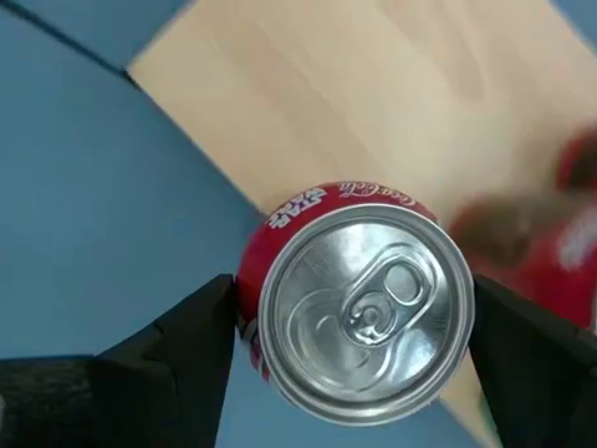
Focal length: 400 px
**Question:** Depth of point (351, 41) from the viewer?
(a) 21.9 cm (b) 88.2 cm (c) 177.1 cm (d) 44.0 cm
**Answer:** a

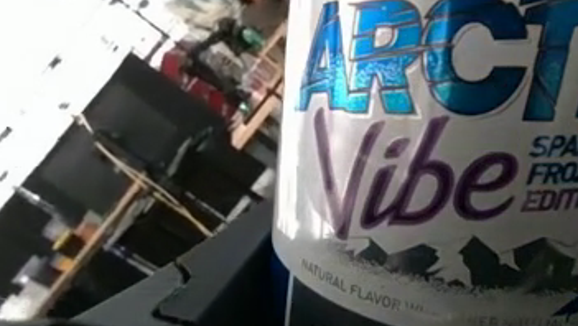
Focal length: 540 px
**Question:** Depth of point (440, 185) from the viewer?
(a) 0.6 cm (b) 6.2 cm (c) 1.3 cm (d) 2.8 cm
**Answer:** b

